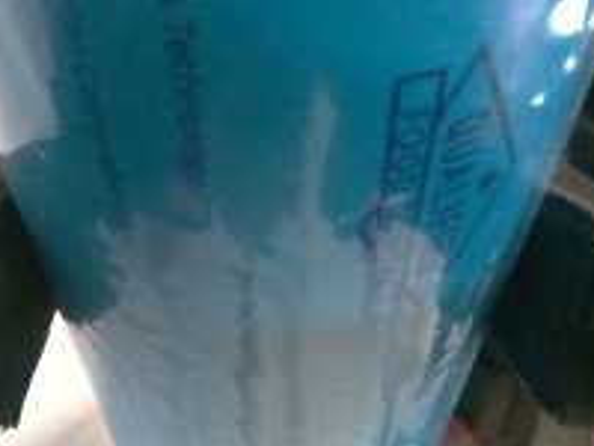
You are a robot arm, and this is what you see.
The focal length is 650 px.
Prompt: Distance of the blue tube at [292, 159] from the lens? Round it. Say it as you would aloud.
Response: Six centimetres.

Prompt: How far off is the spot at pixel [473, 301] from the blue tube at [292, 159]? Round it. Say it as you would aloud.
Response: Four centimetres.

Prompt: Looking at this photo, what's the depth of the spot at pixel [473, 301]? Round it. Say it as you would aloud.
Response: Eight centimetres.

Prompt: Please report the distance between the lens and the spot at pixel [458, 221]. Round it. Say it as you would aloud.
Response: Seven centimetres.

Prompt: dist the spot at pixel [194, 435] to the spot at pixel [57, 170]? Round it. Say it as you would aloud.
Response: Four centimetres.

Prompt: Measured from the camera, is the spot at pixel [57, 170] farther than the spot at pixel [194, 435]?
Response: No.

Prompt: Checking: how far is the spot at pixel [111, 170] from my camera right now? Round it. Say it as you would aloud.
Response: Six centimetres.

